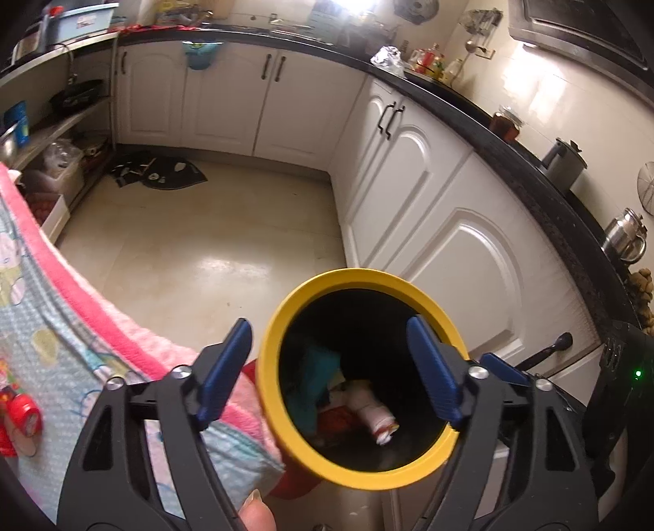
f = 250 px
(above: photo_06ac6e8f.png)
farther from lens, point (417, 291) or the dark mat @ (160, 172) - the dark mat @ (160, 172)
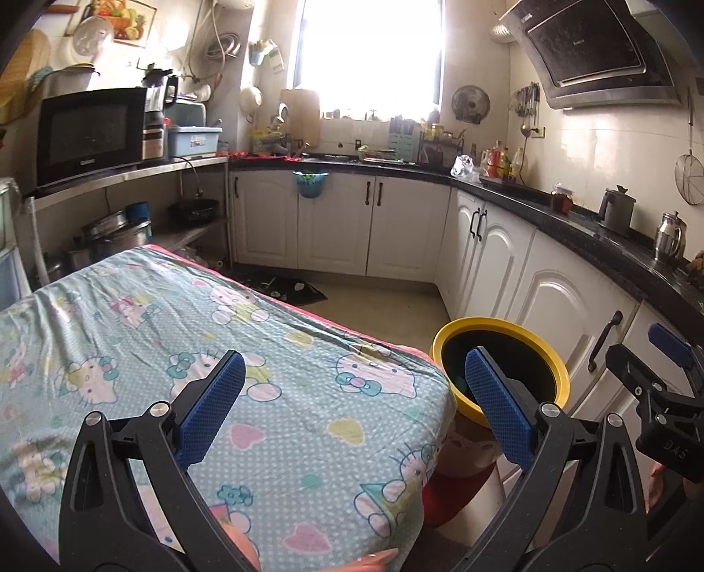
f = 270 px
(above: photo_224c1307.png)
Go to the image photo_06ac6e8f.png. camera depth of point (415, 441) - 25.0 cm
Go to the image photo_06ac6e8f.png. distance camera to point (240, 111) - 100.2 cm
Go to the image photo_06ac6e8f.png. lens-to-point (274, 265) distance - 95.2 cm
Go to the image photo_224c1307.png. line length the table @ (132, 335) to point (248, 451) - 25.7 cm
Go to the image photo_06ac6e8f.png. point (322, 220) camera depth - 119.8 cm
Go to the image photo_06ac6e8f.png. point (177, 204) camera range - 96.7 cm
